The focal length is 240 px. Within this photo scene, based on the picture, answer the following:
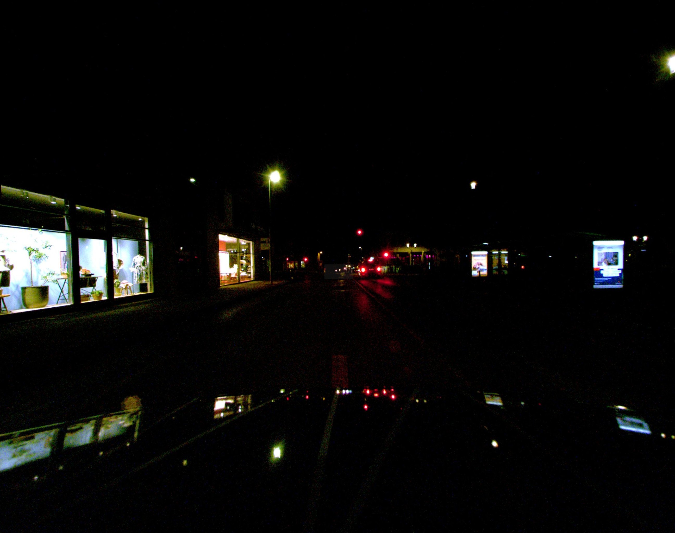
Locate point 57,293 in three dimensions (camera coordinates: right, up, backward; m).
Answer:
(-8.98, -0.77, -7.56)

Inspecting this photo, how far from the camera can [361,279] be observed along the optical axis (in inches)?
949

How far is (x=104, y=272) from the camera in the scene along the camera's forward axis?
8.26 meters

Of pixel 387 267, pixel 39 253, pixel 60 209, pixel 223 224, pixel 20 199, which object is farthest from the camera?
pixel 387 267

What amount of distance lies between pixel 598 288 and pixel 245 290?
55.1 feet

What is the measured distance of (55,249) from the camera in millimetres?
7561

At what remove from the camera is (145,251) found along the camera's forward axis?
11.2 m

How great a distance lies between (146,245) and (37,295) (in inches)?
157

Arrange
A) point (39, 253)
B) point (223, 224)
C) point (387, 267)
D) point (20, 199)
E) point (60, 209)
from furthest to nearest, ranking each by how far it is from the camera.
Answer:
point (387, 267), point (223, 224), point (60, 209), point (39, 253), point (20, 199)

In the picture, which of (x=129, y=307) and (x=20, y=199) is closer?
(x=20, y=199)

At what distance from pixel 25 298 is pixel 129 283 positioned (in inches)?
142

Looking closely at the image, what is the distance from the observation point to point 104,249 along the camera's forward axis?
29.7ft

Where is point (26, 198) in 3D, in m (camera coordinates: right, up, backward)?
(-8.63, 1.94, -6.54)

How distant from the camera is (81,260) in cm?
825

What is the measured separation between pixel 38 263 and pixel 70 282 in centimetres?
93

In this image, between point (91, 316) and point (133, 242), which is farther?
point (133, 242)

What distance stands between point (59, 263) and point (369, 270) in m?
20.0

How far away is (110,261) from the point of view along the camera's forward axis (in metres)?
8.51

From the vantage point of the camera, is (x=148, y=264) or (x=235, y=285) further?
(x=235, y=285)

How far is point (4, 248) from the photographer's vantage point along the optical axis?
6.45 meters

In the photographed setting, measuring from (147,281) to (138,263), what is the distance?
0.83 metres

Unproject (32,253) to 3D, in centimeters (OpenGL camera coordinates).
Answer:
(-859, 44, -665)

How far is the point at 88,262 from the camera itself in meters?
8.52
